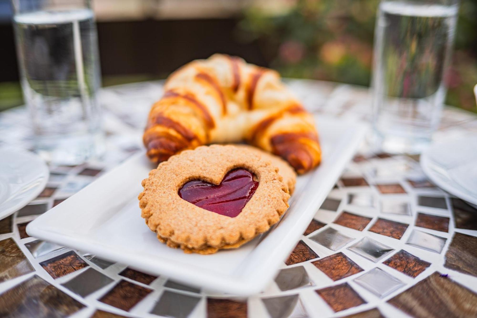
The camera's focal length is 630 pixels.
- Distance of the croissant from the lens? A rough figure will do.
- 440mm
